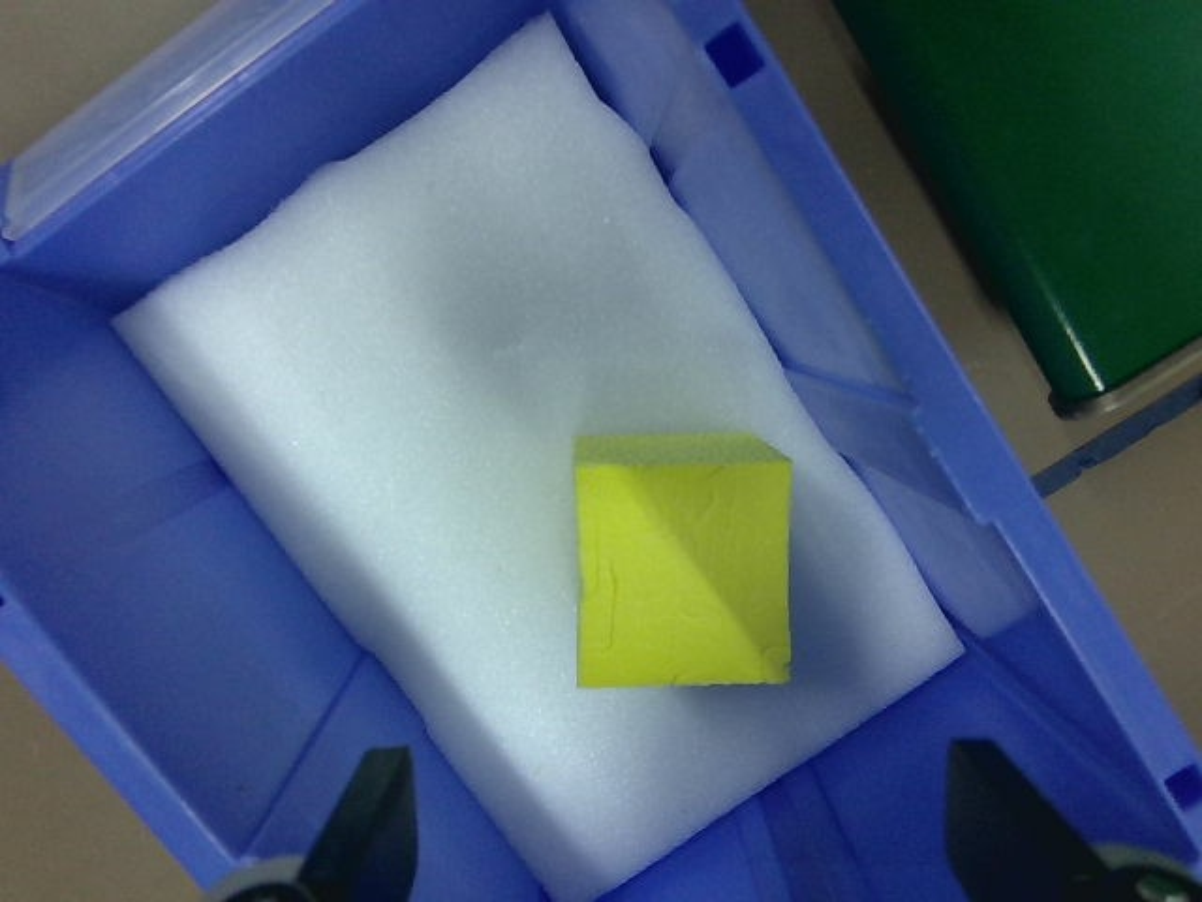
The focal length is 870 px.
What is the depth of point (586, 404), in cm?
29.2
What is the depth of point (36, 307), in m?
0.246
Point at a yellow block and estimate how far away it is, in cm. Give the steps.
Pixel: (682, 515)
Opposite edges: (580, 561), (787, 558)
Size in the image = √((787 − 580)² + (561 − 558)²) = 207 px
Real size ≈ 5.6 cm
Depth = focal length × real size ÷ size in the image = 870 × 5.6 ÷ 207 = 23.5 cm
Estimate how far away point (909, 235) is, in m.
0.307
